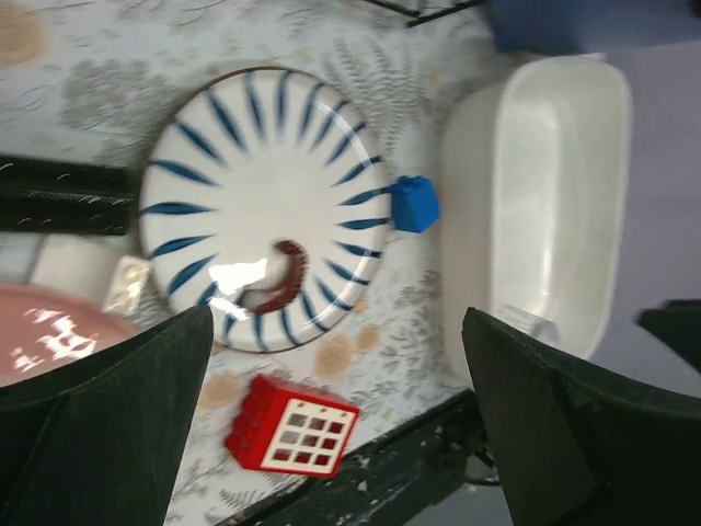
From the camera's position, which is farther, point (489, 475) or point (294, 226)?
point (489, 475)

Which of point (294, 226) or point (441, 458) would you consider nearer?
point (294, 226)

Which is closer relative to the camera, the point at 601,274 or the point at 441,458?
the point at 441,458

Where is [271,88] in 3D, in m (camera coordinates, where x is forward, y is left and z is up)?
(0.292, 0.048, 0.122)

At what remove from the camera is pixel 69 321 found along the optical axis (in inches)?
9.56

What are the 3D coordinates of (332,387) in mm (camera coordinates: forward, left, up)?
(393, 9, -110)

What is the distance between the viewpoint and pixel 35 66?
0.721 feet

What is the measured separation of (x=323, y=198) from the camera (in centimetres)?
34.1

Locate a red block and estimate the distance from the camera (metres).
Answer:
(294, 438), 0.332 metres

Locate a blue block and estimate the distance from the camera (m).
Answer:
(414, 204), 0.368 m

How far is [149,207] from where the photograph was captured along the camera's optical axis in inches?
9.95

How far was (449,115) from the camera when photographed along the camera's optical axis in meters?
0.423

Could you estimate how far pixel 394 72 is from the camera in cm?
36.9

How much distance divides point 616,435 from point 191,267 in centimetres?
25.8

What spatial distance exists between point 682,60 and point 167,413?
0.759m

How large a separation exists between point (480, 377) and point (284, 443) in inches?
9.29

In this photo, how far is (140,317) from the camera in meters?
0.276

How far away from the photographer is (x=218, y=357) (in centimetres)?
31.6

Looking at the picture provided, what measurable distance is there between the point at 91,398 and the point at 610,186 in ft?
1.973
